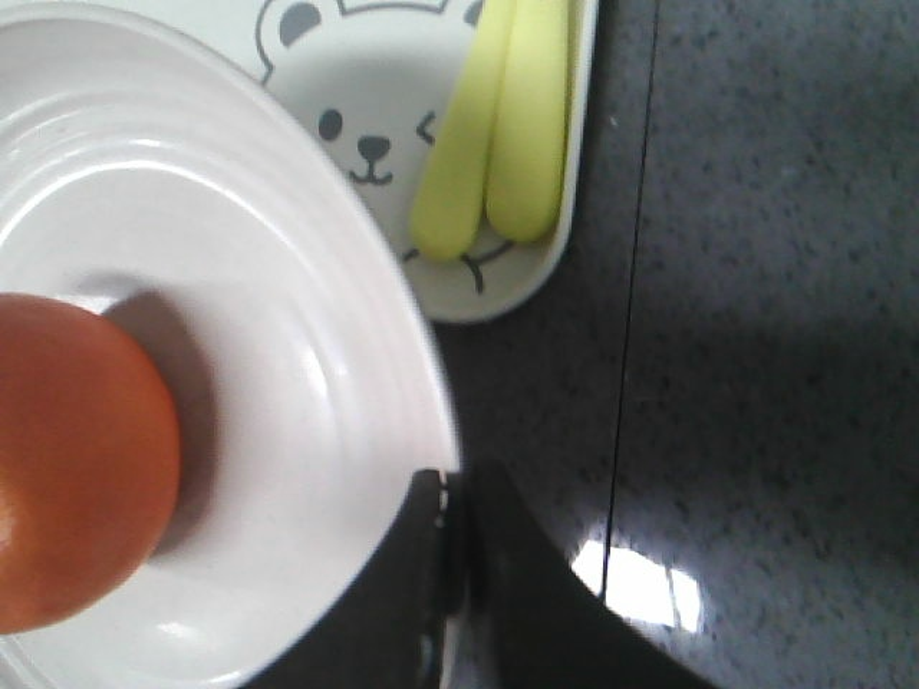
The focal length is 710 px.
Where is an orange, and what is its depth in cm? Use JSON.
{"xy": [88, 409], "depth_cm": 13.4}
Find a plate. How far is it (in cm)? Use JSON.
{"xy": [170, 204], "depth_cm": 14.2}
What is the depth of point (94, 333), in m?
0.144
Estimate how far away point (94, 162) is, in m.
0.146
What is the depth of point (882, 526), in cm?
18.4
